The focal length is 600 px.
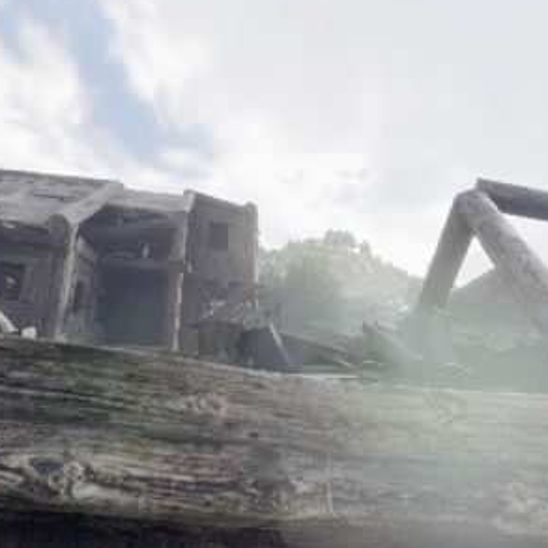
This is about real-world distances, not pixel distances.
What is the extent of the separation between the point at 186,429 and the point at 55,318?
14716mm

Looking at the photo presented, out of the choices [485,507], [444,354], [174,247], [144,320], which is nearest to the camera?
[485,507]

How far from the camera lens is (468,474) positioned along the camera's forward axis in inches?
115

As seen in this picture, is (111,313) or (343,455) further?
(111,313)

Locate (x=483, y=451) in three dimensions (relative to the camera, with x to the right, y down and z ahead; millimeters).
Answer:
(1109, 947, 2973)

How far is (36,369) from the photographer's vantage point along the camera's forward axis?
10.3 feet

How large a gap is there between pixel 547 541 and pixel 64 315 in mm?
16194

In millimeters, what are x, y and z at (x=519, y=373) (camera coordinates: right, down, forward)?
(4693, 1916, 10707)

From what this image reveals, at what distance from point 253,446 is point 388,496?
28.2 inches

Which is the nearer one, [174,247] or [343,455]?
[343,455]

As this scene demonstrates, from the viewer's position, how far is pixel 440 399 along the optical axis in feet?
9.99

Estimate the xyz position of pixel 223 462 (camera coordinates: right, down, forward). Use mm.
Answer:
(-223, 924, 2963)

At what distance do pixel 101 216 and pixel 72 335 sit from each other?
310 inches

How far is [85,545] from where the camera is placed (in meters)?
2.95

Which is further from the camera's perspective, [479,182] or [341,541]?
[479,182]

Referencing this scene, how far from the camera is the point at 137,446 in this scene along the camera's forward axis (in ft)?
9.86

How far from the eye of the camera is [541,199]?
8117 mm

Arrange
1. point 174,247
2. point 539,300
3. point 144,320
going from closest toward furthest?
point 539,300 < point 174,247 < point 144,320

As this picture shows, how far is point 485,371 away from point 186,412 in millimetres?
8521

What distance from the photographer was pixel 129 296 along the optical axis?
21.8 metres

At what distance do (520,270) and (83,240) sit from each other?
14.8 meters

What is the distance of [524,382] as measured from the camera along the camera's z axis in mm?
10951

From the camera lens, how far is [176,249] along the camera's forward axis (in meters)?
19.9
